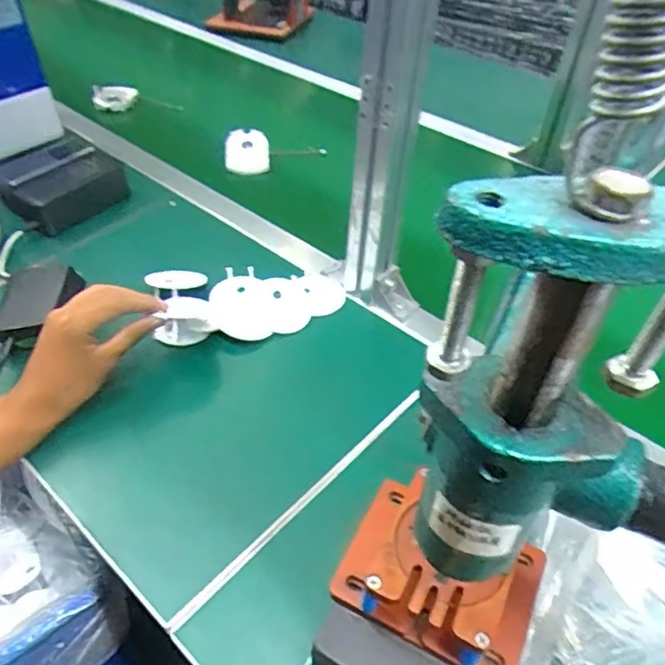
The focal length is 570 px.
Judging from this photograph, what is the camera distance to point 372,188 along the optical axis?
52.2cm

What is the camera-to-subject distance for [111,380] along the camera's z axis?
506mm

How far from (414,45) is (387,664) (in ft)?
1.398

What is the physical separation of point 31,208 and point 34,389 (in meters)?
0.286

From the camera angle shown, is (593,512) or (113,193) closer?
(593,512)

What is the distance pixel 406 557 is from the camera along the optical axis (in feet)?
1.053

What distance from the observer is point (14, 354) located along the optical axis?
52.8 centimetres

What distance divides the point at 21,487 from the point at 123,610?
0.311m

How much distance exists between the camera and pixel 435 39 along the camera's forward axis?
44.8 cm

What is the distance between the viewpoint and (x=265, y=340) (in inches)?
22.56

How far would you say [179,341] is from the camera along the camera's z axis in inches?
21.35

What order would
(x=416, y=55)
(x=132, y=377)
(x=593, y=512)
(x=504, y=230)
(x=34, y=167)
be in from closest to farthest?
1. (x=504, y=230)
2. (x=593, y=512)
3. (x=416, y=55)
4. (x=132, y=377)
5. (x=34, y=167)

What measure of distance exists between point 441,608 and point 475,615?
18 mm

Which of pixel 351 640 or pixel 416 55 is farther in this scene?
pixel 416 55

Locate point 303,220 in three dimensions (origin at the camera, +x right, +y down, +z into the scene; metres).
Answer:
(-0.048, -0.187, 0.951)

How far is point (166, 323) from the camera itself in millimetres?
521

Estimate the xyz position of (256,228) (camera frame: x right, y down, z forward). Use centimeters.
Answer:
(-10.6, -14.4, 78.9)

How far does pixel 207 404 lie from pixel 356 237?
22.2cm

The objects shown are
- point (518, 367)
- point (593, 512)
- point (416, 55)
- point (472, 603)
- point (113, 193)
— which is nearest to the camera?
point (518, 367)

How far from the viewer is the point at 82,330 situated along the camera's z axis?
0.469m

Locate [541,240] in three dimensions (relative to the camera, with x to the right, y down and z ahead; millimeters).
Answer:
(48, -21, 132)

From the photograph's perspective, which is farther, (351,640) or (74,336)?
(74,336)

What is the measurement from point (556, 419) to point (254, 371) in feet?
1.376
